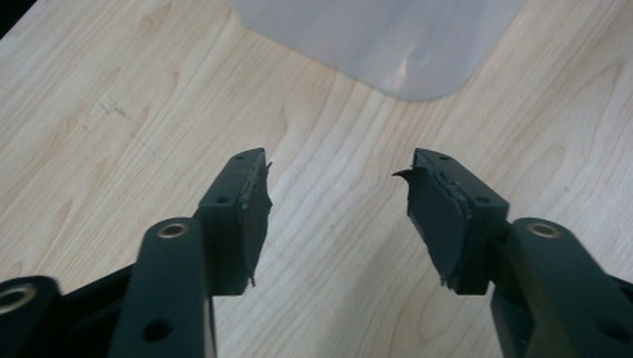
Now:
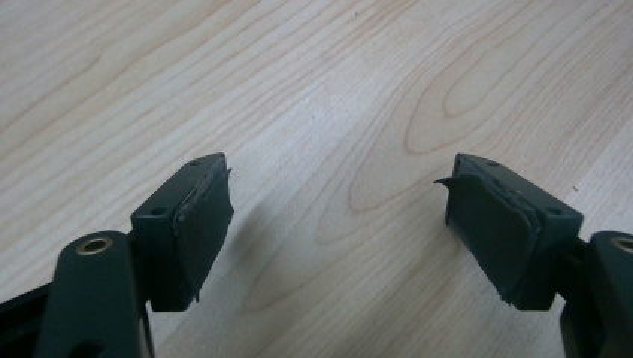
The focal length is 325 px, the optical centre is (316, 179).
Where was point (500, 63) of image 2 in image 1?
hidden
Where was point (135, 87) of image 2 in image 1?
hidden
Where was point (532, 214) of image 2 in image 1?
on the gripper
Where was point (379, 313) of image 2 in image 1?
out of view
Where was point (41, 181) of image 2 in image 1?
out of view
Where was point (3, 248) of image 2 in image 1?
out of view
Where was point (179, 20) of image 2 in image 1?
hidden
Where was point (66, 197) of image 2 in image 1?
out of view
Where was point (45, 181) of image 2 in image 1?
out of view
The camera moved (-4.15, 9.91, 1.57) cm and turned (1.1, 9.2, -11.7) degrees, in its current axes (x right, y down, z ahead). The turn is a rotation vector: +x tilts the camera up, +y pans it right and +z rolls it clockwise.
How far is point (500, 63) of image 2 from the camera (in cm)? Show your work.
Match in image 1: hidden, so can't triangulate
Estimated depth ≈ 12.9 cm
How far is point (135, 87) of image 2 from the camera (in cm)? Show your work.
Match in image 1: hidden, so can't triangulate
Estimated depth ≈ 13.6 cm
